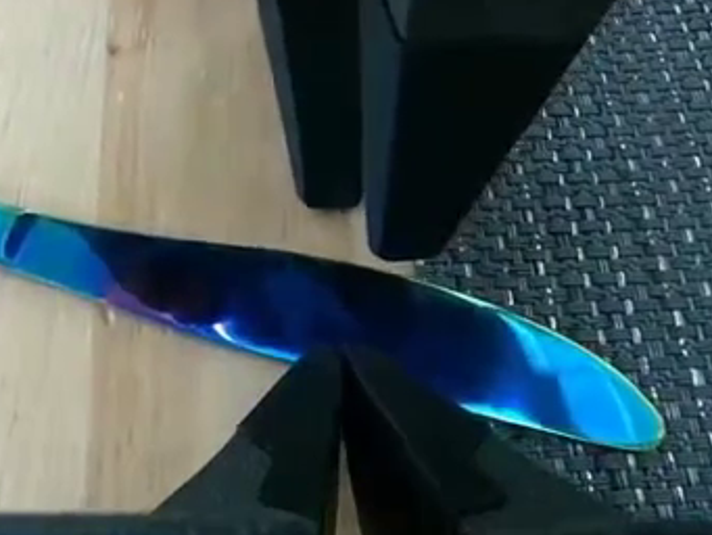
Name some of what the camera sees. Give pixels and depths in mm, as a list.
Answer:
- blue iridescent knife [234,299]: 116 mm

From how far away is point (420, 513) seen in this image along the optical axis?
6.8 cm

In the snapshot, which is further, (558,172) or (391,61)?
(558,172)

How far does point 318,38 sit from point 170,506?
7.9cm

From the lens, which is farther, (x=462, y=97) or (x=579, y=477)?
(x=579, y=477)

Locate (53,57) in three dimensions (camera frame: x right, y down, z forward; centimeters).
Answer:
(-6.4, -4.5, 13.6)

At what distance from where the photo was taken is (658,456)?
116 mm

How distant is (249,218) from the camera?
126mm

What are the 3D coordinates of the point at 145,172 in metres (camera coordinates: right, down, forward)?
(-0.041, -0.018, 0.127)

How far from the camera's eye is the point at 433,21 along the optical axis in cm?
7.7

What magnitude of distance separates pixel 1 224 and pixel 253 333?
5.1 centimetres

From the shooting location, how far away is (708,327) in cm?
12.7

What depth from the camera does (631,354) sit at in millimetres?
123

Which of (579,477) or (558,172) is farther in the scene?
(558,172)

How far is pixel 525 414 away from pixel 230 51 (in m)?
0.09

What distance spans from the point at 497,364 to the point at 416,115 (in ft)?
0.16

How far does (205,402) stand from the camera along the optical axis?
0.11 m

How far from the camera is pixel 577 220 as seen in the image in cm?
13.3
